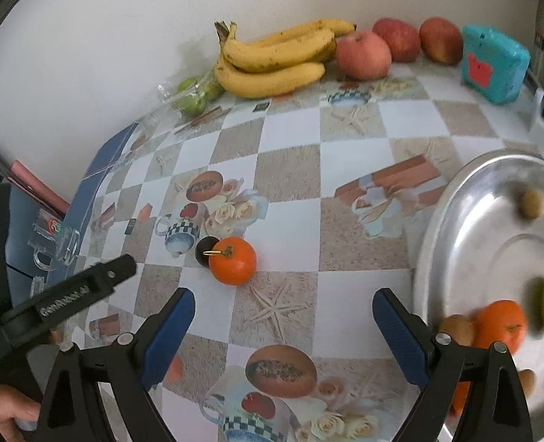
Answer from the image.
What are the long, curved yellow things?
They are a bunch of bananas.

how about point (316, 52), is it farther than 53 centimeters from the camera
No.

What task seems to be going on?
Fruit on a table seems to be getting picked up and put into a bowl.

Between the loose orange at pixel (233, 260) and point (292, 165), what's closest to the camera?
Between the loose orange at pixel (233, 260) and point (292, 165), the one closer to the camera is the loose orange at pixel (233, 260).

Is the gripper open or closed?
It is open.

